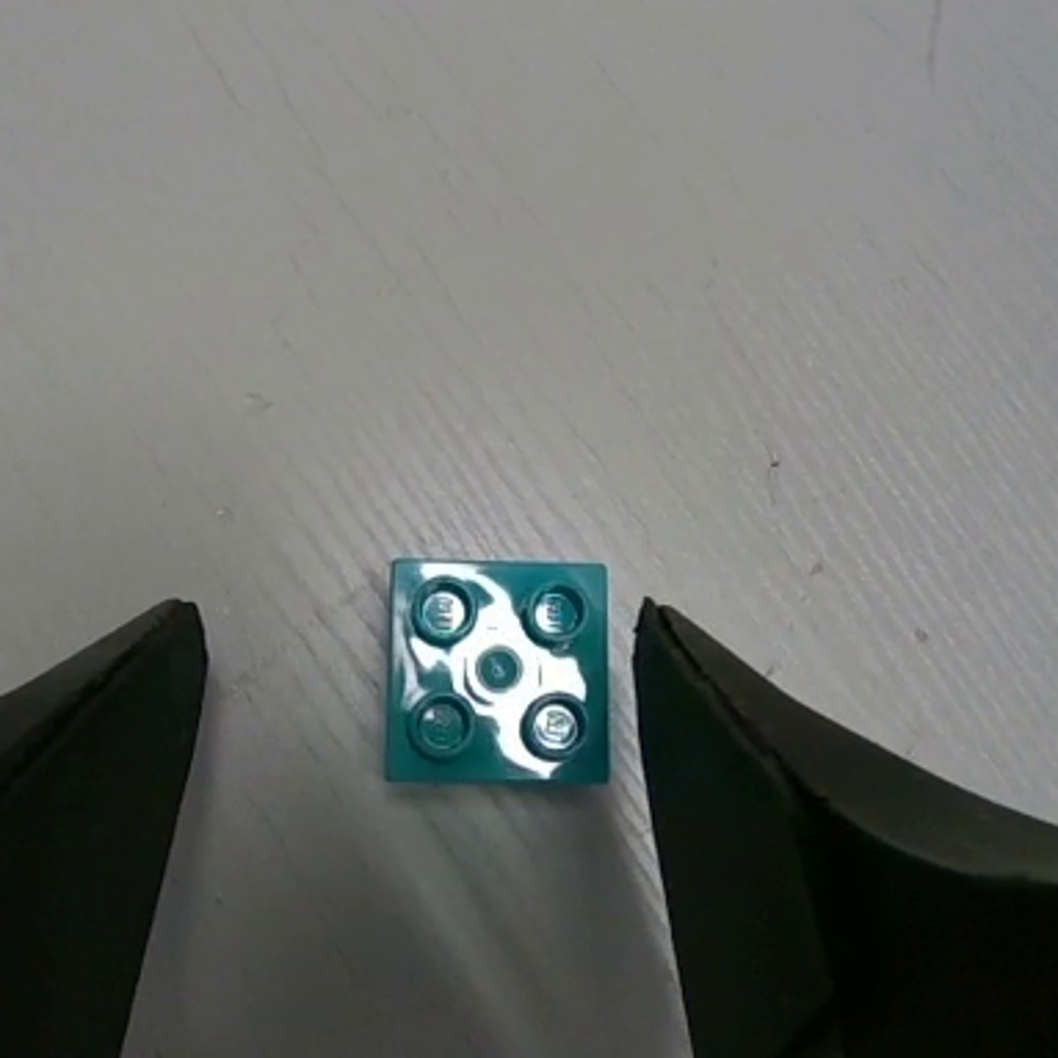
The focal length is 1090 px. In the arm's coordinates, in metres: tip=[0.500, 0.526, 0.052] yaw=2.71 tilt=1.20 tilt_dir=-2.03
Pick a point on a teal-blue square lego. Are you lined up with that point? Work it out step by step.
Teal-blue square lego: at (495, 645)
Spot straight below the gripper: (415, 633)
Error right in the image: about 0.012 m
Error up in the image: about -0.001 m
Image right, in the arm's axes = (cos(yaw), sin(yaw)) = (cos(2.71), sin(2.71)) = (-0.908, 0.418)
Image up, in the arm's axes = (-sin(yaw), cos(yaw)) = (-0.418, -0.908)
Move = error right * image right + error up * image up = 0.012 * (-0.908, 0.418) + (-0.001) * (-0.418, -0.908) = (-0.010, 0.006) m
New position = tip + move = (0.500, 0.526) + (-0.010, 0.006) = (0.490, 0.532) m
Distance to move = sqrt((-0.010)^2 + 0.006^2) = 0.012 m
Lined up (within 0.02 m)? 0.012 < 0.02, so yes
